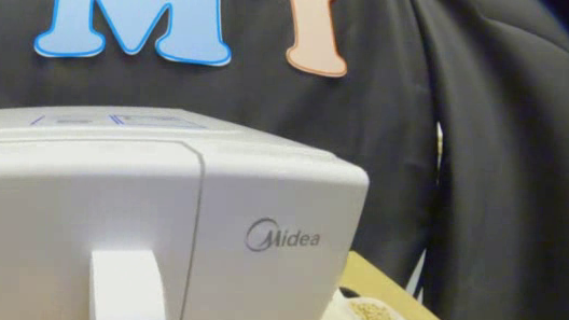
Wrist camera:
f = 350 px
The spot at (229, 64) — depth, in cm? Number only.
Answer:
65.5
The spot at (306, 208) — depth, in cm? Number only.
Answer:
12.4
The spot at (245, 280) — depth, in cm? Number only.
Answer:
11.6
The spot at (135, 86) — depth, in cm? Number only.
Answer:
55.0
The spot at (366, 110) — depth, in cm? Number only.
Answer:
87.9
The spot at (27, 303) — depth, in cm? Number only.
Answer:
7.5
